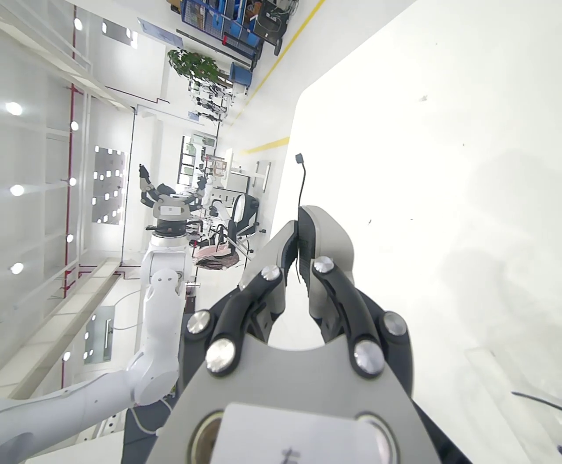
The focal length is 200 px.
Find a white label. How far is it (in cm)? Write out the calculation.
Position in the image: (252, 434)
Endpoints: (218, 433), (374, 433)
Span in the image = 374 - 218 = 156 px
Real span: about 3.4 cm
Depth = focal length * real span / span in the image = 200 * 3.4 / 156 = 4.4 cm
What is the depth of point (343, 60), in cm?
48.9
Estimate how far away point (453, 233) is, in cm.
23.9
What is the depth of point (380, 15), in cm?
134.9
